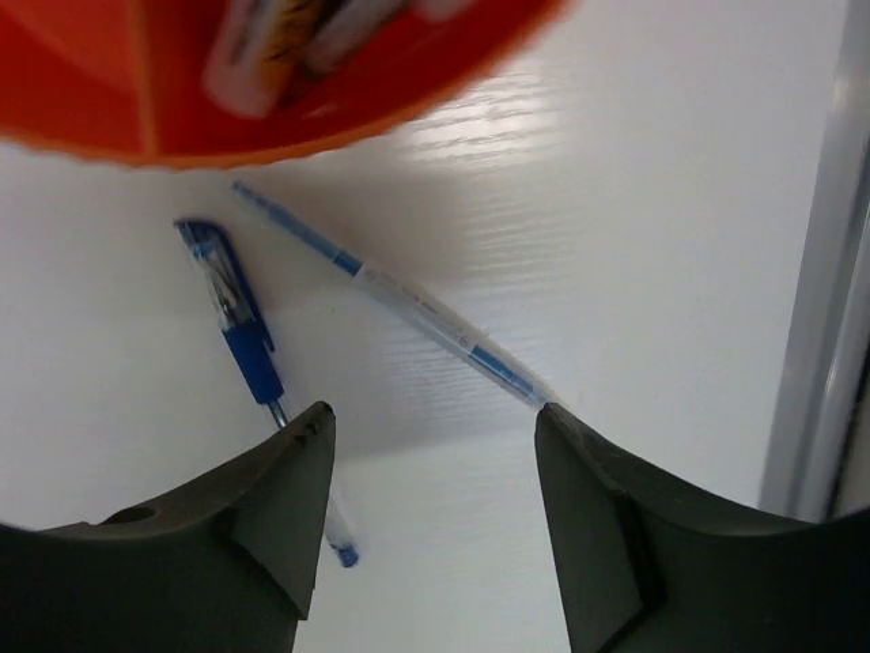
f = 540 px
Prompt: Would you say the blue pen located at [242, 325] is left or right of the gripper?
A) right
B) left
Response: B) left

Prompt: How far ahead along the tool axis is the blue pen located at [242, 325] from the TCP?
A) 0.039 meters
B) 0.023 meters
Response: A) 0.039 meters

